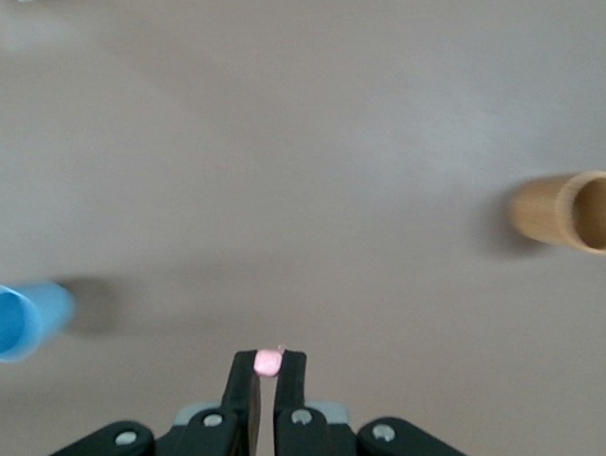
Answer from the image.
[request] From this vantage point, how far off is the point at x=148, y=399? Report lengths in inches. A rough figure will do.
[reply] 25
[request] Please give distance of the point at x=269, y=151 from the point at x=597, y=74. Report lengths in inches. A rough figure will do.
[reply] 16
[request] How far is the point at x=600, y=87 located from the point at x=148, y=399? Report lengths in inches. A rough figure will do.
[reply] 27
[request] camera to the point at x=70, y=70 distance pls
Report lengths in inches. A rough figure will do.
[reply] 24
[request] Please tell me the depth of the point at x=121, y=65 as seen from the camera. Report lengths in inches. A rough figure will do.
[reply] 24
